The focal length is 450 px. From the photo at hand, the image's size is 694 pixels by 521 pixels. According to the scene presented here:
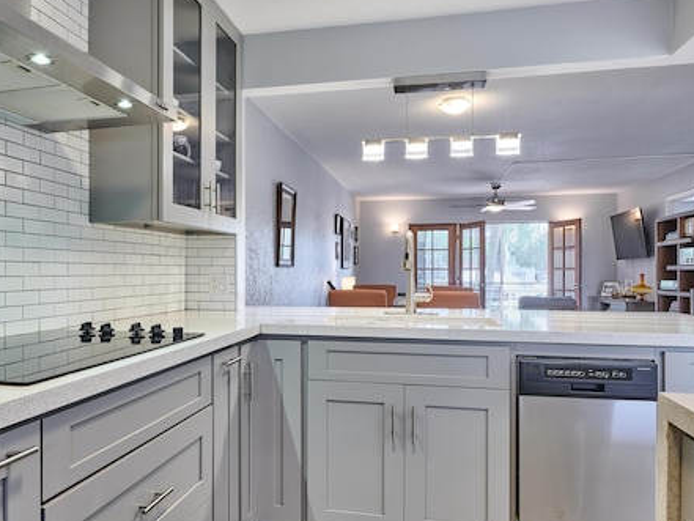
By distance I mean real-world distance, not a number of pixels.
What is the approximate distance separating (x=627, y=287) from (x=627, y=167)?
205cm

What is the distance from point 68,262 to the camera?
1.84 meters

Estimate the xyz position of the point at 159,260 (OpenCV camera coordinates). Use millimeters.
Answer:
(-946, 3, 2396)

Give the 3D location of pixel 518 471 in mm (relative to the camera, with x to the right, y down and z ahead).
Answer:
(655, 800, 1635)

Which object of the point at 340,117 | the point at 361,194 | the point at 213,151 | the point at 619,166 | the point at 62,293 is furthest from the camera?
the point at 361,194

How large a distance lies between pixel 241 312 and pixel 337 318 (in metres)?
0.58

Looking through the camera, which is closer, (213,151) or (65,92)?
(65,92)

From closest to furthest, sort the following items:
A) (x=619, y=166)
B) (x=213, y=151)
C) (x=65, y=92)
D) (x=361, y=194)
(x=65, y=92), (x=213, y=151), (x=619, y=166), (x=361, y=194)

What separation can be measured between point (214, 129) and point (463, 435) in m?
1.77

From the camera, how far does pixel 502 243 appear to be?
26.2 ft

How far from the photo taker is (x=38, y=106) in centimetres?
152

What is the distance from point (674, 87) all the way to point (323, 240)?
3.74 m

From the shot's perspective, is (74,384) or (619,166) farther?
(619,166)

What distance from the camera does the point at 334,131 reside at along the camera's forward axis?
423 centimetres

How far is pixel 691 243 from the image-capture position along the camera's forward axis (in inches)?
189

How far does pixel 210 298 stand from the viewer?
2.54 meters

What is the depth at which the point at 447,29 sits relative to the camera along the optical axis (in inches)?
89.8

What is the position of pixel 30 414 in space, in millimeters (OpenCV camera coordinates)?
(-584, 289, 888)

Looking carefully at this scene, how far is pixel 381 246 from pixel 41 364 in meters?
7.29

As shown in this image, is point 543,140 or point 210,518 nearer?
point 210,518

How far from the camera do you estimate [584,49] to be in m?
2.10

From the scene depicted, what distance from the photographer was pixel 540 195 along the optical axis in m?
7.61

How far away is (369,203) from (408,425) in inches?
269
